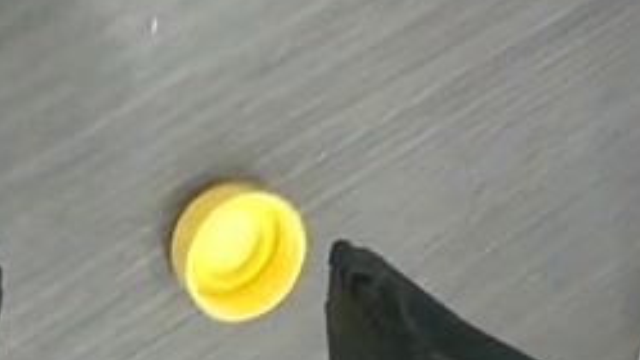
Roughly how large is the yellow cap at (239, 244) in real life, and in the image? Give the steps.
Real size ≈ 3.2 cm
Edge pixels: (205, 313), (266, 191)
Size in the image = √((266 - 205)² + (313 - 191)²) = 136 px
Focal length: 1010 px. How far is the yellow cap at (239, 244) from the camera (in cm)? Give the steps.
Distance from the camera = focal length · real size / size in the image = 1010 · 3.2 / 136 = 23.8 cm
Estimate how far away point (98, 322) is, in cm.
23.3
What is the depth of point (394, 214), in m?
0.26
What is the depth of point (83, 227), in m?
0.22
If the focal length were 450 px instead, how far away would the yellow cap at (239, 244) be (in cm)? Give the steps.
Distance from the camera = focal length · real size / size in the image = 450 · 3.2 / 136 = 10.6 cm
